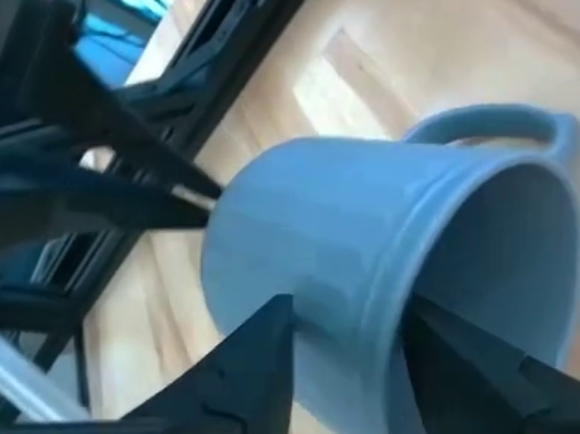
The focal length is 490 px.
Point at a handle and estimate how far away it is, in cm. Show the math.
Position in the image: (481, 120)
Endpoints: (429, 118), (579, 141)
Apparent span = sqrt((579 - 429)^2 + (141 - 118)^2) = 152 px
Physical span ≈ 5.5 cm
Distance from the camera = focal length * physical span / apparent span = 490 * 5.5 / 152 = 17.7 cm
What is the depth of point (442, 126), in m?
0.187
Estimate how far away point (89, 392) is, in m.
0.369
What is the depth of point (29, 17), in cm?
11.7
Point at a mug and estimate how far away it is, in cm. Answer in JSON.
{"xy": [361, 223], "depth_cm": 10.5}
